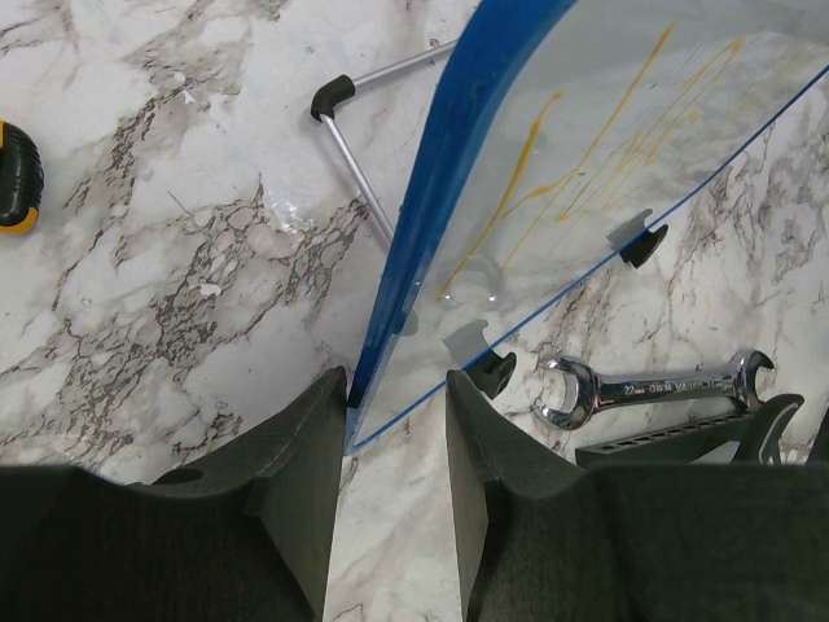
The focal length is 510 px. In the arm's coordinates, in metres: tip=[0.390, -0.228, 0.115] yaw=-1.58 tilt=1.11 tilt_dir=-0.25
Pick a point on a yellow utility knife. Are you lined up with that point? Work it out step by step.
Yellow utility knife: at (21, 171)
Where the gripper would land, going straight down: (316, 391)
Gap right in the picture ≈ -0.116 m
Gap up in the picture ≈ 0.076 m
Picture right, in the arm's axes = (cos(yaw), sin(yaw)) = (cos(-1.58), sin(-1.58)) = (-0.009, -1.000)
Picture up, in the arm's axes = (-sin(yaw), cos(yaw)) = (1.000, -0.009)
Move = gap right · picture right + gap up · picture up = -0.116 · (-0.009, -1.000) + 0.076 · (1.000, -0.009) = (0.077, 0.115) m
New position = tip + move = (0.390, -0.228) + (0.077, 0.115) = (0.467, -0.113) m
Length of the move = √(0.077² + 0.115²) = 0.138 m
Lined up (within 0.02 m)? 0.138 ≥ 0.02, so no
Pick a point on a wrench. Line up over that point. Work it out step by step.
Wrench: at (591, 391)
Where the gripper would land, going straight down: (316, 391)
Gap right in the picture ≈ 0.159 m
Gap up in the picture ≈ 0.001 m
Picture right, in the arm's axes = (cos(yaw), sin(yaw)) = (cos(-1.58), sin(-1.58)) = (-0.009, -1.000)
Picture up, in the arm's axes = (-sin(yaw), cos(yaw)) = (1.000, -0.009)
Move = gap right · picture right + gap up · picture up = 0.159 · (-0.009, -1.000) + 0.001 · (1.000, -0.009) = (0.000, -0.159) m
New position = tip + move = (0.390, -0.228) + (0.000, -0.159) = (0.390, -0.387) m
Length of the move = √(0.000² + (-0.159)²) = 0.159 m
Lined up before the move (within 0.02 m)? 0.159 ≥ 0.02, so no
